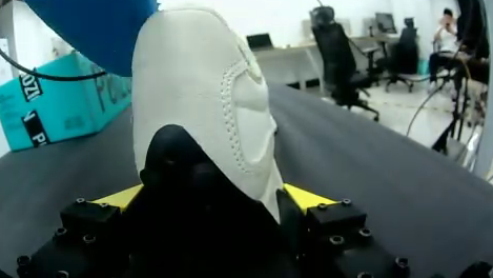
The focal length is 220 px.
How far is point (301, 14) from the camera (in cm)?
310.9
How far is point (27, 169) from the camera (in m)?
0.253
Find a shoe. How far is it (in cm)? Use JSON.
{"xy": [199, 81], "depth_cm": 8.0}
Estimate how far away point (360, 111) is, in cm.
199.2
